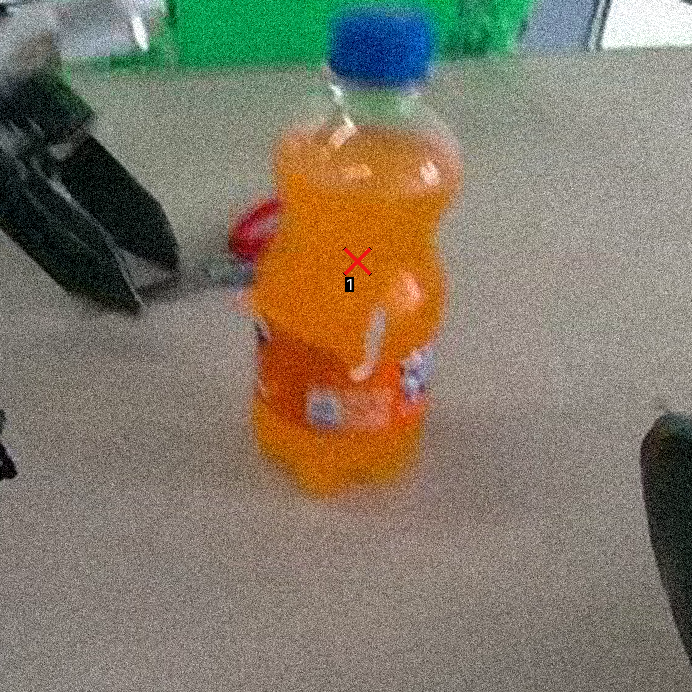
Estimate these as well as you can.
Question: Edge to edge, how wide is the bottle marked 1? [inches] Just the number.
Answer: 2.0

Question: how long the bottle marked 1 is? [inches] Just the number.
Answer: 6.1

